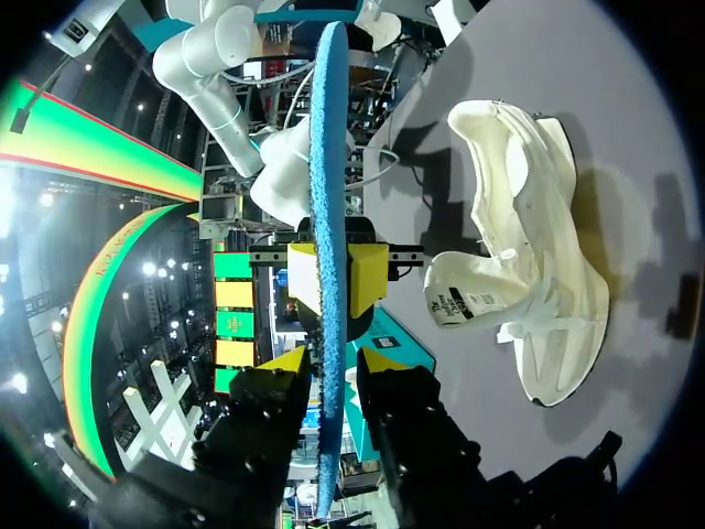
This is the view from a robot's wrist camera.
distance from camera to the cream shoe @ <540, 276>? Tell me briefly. The range from the camera to the cream shoe @ <540, 276> is 0.11 m.
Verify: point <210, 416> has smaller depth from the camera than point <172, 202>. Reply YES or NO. NO.
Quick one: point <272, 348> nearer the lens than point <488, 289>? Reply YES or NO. NO.
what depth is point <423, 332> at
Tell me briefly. Point <423, 332> has a depth from the camera of 0.46 m.
